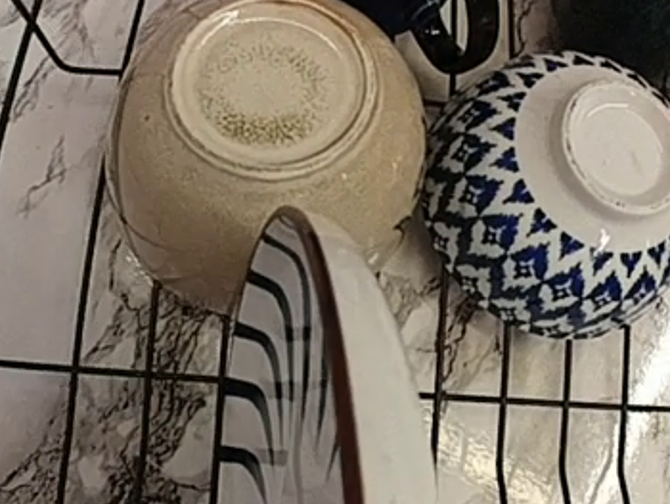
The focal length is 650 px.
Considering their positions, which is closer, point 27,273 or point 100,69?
point 27,273

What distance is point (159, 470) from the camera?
233 millimetres

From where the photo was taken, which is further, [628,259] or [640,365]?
[640,365]

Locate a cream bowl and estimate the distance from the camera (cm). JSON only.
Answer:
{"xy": [268, 133], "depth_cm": 17.5}

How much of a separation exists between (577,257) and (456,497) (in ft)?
0.361

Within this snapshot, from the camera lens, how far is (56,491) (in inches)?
8.92

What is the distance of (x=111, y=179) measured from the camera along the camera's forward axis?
0.192 m

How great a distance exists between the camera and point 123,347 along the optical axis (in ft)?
0.795

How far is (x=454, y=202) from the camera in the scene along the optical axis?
0.216 meters

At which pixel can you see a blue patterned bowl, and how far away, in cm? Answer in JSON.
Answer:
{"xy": [565, 190], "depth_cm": 19.8}

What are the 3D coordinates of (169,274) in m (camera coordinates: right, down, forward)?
(-0.049, 0.006, 0.188)

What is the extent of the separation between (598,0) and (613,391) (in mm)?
167

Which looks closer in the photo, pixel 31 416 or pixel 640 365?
pixel 31 416

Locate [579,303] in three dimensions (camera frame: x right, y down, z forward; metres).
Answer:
(0.083, 0.017, 0.209)

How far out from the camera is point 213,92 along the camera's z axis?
175 millimetres

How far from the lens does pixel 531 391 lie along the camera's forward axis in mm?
255

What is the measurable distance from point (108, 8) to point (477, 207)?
0.628ft

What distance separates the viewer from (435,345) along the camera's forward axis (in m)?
0.255

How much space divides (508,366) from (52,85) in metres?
0.231
